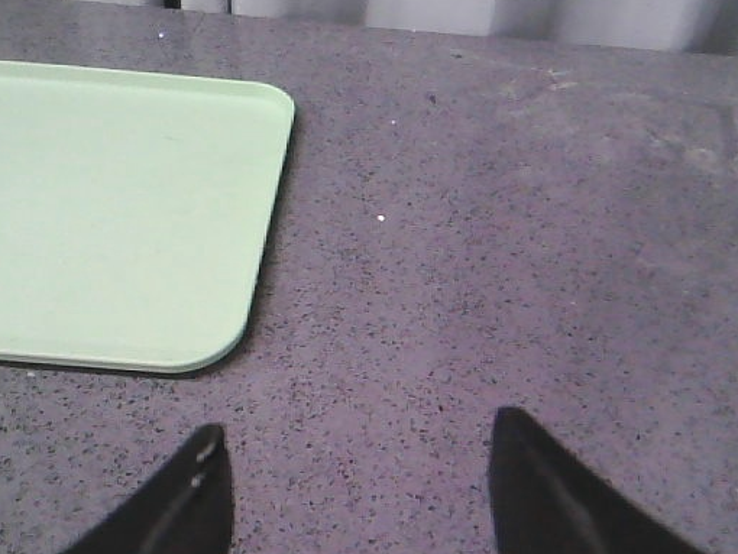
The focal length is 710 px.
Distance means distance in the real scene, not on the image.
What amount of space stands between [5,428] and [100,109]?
0.856ft

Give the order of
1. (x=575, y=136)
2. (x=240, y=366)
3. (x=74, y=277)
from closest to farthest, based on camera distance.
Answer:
(x=240, y=366)
(x=74, y=277)
(x=575, y=136)

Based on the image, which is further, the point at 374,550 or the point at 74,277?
the point at 74,277

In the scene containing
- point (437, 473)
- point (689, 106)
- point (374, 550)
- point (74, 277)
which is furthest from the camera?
point (689, 106)

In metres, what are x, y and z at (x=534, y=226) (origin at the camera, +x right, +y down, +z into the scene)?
(0.102, -0.031, 0.442)

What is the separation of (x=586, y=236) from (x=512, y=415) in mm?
346

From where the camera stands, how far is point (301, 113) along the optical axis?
51.7 cm

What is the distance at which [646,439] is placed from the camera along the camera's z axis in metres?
0.338

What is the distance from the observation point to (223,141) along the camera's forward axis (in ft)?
1.583

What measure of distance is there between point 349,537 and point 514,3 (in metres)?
0.481

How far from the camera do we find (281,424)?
1.080 ft

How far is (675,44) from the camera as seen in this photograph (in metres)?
0.625

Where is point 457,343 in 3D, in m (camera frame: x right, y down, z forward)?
(0.046, 0.035, 0.371)

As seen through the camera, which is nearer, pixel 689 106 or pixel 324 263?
pixel 324 263

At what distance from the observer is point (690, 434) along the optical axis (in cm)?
34.1

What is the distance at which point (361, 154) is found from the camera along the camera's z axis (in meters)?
0.485

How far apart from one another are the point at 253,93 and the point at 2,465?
0.310 metres

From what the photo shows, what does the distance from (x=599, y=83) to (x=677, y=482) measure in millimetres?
352

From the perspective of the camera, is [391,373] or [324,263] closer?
[391,373]

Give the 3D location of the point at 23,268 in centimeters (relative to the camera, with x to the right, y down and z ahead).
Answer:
(-18.8, -0.5, 38.6)

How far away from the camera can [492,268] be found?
413 millimetres

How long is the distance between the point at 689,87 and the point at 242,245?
38.9 centimetres

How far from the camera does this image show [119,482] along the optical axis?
30.4 centimetres
